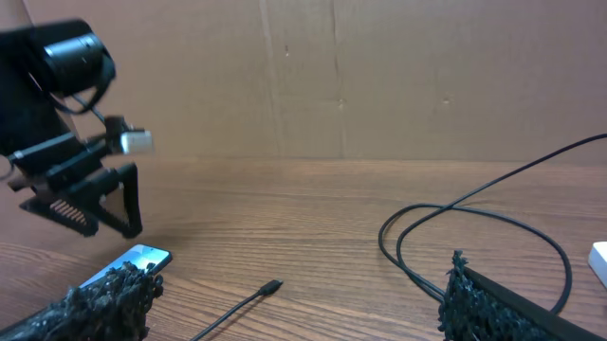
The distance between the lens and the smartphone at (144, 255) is 42.6 cm.
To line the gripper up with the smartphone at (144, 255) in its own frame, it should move 21.9 cm to the left and 21.5 cm down.
